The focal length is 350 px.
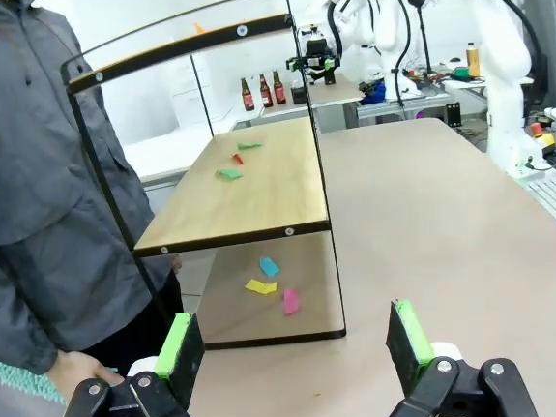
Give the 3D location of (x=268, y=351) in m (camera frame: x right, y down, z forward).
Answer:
(-0.011, 0.170, 0.394)

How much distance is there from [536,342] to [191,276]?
206.6cm

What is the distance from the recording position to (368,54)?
103.88 inches

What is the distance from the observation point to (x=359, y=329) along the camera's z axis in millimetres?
394

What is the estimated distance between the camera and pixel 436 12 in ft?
9.199

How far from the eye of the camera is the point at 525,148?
83.0 centimetres

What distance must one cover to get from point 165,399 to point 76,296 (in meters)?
0.483

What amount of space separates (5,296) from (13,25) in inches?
16.35

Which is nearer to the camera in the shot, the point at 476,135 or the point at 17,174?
the point at 17,174

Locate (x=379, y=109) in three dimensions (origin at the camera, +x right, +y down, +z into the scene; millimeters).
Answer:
(579, -561, 1894)

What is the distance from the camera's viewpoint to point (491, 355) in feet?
1.002

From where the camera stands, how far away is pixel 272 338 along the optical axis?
1.315 ft

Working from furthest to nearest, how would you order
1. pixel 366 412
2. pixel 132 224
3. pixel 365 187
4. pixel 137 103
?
pixel 137 103 > pixel 365 187 > pixel 132 224 > pixel 366 412

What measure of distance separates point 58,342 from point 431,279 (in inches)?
22.83

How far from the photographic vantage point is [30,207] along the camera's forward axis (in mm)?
409

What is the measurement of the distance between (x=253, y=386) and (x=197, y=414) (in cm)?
7.0

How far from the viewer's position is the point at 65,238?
45.6 centimetres

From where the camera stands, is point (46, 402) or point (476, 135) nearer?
point (46, 402)

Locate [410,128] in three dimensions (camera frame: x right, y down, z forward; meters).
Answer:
(0.398, -0.240, 0.986)

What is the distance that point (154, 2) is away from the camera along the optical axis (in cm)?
239.4

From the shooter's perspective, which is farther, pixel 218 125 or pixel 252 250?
pixel 218 125

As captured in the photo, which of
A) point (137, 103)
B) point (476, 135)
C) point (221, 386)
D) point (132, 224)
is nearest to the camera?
point (221, 386)

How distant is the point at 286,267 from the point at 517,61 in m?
0.755
